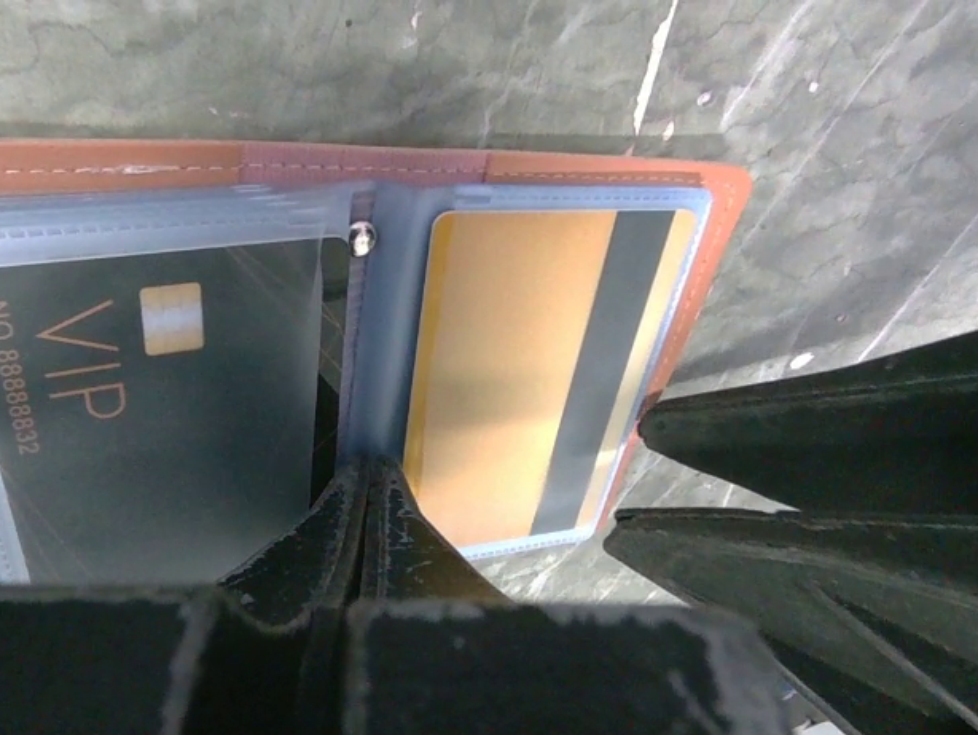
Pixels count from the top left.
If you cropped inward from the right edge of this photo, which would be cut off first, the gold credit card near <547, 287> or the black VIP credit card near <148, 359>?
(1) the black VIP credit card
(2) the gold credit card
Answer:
2
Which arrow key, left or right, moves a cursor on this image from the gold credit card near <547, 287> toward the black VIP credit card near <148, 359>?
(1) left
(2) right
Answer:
1
